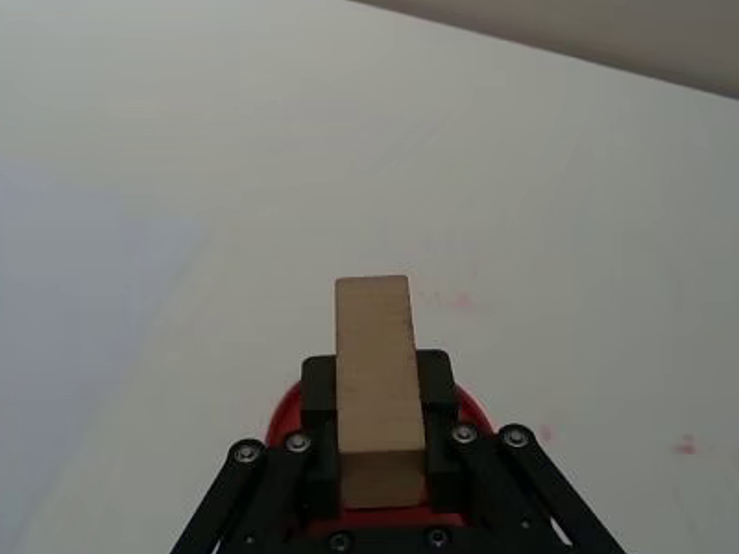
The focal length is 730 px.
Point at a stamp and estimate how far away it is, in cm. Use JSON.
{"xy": [377, 375], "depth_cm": 16.1}
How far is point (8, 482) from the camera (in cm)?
19.6
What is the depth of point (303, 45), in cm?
36.7
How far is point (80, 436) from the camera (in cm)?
20.9
